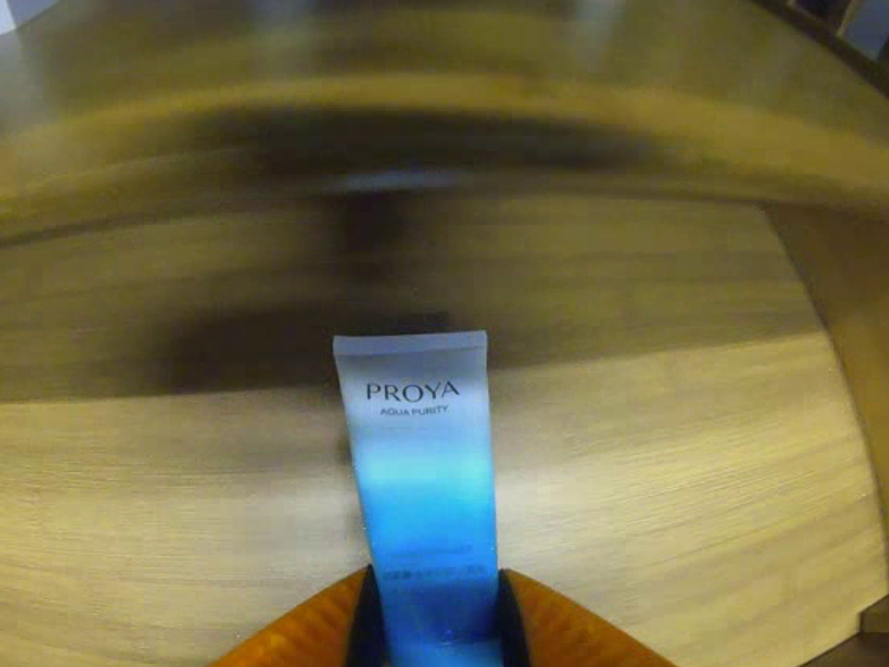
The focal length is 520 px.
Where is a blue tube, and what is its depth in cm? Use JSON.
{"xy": [412, 376], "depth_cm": 11.6}
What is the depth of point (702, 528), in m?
0.172
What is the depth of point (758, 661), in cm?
14.9
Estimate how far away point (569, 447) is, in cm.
18.0
